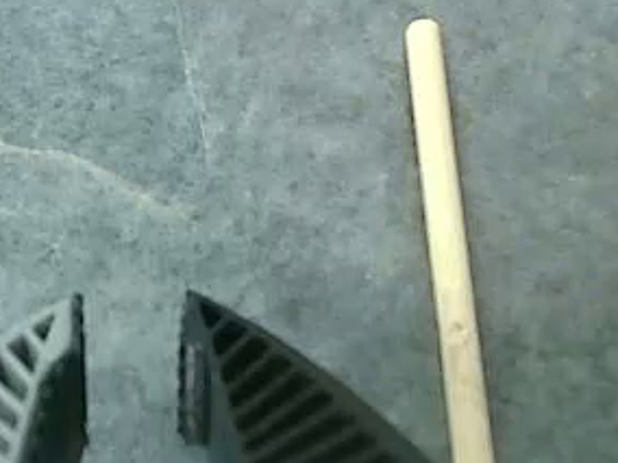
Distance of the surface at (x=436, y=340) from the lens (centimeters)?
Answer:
It's roughly 15.3 centimeters from the lens.
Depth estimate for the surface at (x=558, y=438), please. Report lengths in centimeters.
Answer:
About 15.3 centimeters.
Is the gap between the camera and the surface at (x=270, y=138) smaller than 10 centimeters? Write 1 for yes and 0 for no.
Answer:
0
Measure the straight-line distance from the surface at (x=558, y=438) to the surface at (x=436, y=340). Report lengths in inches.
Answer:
The distance is about 0.9 inches.
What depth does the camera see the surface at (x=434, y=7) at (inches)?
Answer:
It's about 6.5 inches away.
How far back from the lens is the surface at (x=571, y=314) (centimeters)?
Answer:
Roughly 15.7 centimeters from the viewpoint.
